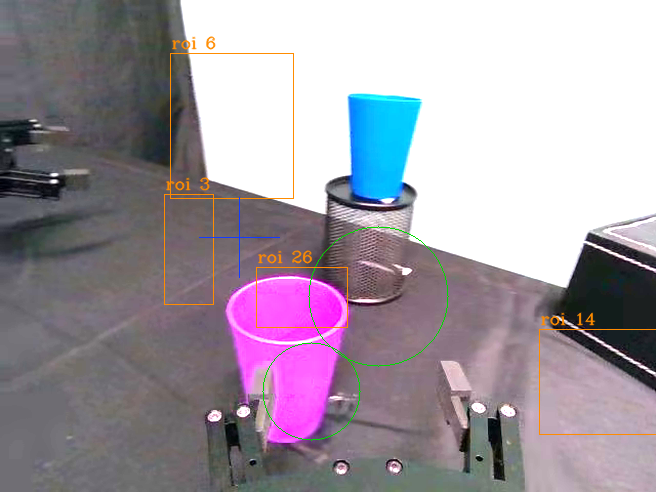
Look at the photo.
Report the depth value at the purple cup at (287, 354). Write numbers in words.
nineteen centimetres
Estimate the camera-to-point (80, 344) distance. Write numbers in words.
thirty centimetres
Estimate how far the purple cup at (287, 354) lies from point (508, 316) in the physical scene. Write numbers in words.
twenty-six centimetres
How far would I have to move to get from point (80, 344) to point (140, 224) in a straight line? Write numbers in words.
twenty-three centimetres
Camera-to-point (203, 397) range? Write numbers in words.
twenty-six centimetres
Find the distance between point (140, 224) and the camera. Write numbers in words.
fifty centimetres
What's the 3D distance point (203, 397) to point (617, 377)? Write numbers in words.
thirty centimetres
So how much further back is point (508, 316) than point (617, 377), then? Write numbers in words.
seven centimetres
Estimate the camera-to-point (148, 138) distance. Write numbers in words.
ninety-six centimetres
